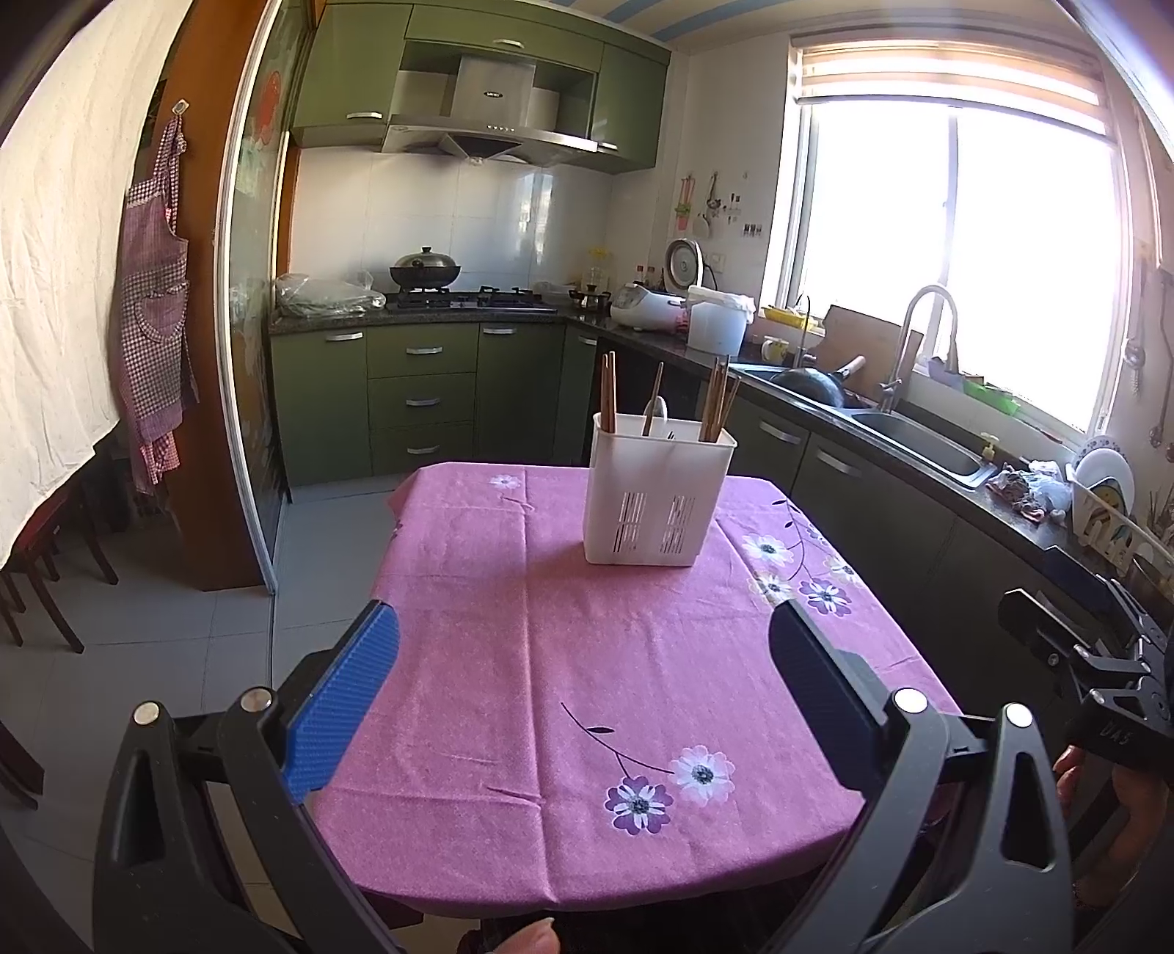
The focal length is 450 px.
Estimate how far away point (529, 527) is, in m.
0.548
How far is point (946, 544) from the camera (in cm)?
66.0
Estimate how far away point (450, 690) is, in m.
0.323
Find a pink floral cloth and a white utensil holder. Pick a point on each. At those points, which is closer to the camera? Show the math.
Pink floral cloth: pixel (577, 733), depth ≈ 30.4 cm
White utensil holder: pixel (654, 488), depth ≈ 45.4 cm
Depths: 30.4 < 45.4
Answer: pink floral cloth
